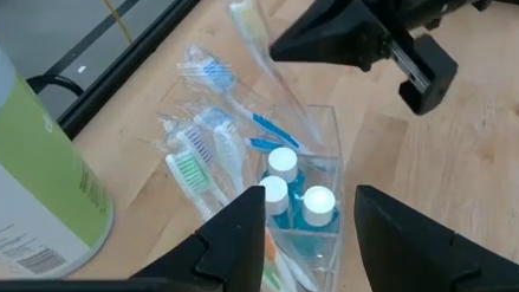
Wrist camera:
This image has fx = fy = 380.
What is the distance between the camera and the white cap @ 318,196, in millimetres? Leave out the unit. 273
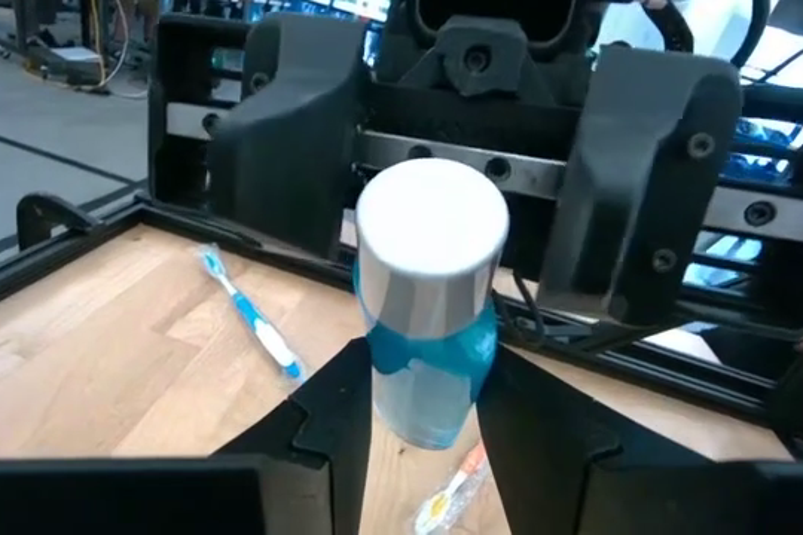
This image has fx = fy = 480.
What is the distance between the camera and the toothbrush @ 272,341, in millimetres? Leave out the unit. 407
